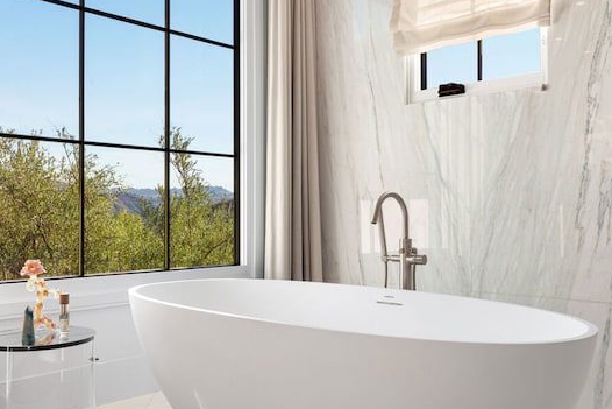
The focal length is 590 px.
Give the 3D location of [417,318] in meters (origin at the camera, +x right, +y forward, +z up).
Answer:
(0.44, 2.33, -0.45)

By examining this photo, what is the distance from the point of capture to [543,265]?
102 inches

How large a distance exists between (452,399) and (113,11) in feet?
19.1

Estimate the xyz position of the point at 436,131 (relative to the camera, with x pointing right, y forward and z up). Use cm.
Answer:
(65, 295, 37)

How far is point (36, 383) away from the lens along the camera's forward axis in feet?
7.01

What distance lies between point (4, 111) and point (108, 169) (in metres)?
1.07

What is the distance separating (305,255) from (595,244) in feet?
4.91

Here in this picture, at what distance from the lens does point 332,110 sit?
341 centimetres

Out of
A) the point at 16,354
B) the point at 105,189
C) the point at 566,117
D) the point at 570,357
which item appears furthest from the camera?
the point at 105,189

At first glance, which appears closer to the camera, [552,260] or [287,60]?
[552,260]

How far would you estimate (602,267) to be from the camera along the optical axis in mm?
2429

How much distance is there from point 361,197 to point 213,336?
1.65 m

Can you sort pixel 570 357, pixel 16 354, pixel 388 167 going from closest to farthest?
pixel 570 357 < pixel 16 354 < pixel 388 167

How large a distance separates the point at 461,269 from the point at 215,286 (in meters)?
1.17

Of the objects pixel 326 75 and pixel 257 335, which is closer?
pixel 257 335

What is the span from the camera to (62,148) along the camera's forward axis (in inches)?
229

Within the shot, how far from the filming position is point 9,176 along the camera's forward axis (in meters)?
5.63

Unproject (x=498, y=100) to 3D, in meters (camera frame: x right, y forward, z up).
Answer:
(0.89, 2.72, 0.48)

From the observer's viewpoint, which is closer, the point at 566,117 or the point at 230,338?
the point at 230,338

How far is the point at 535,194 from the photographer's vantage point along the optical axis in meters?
2.61

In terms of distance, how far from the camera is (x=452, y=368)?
1442 millimetres

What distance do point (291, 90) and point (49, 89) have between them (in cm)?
318

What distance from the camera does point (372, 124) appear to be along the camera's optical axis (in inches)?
126
